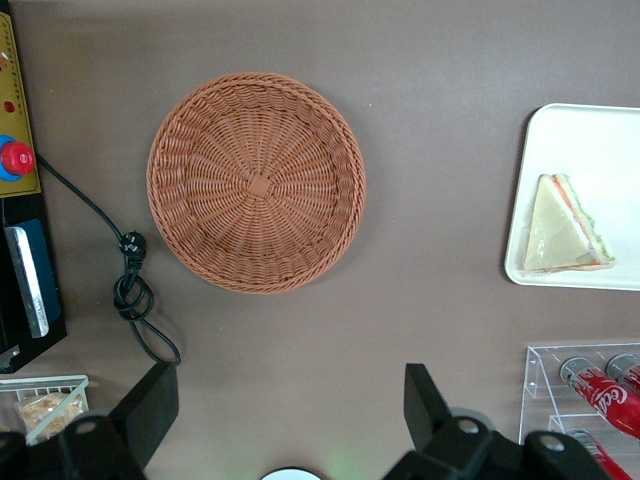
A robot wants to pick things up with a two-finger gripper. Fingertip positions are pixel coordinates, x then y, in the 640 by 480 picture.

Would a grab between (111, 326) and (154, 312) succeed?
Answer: No

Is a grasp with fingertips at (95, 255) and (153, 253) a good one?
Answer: No

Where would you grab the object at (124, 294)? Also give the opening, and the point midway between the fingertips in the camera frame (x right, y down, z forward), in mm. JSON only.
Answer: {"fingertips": [[109, 303], [164, 295]], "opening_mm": 89, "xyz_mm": [-291, 84, 605]}

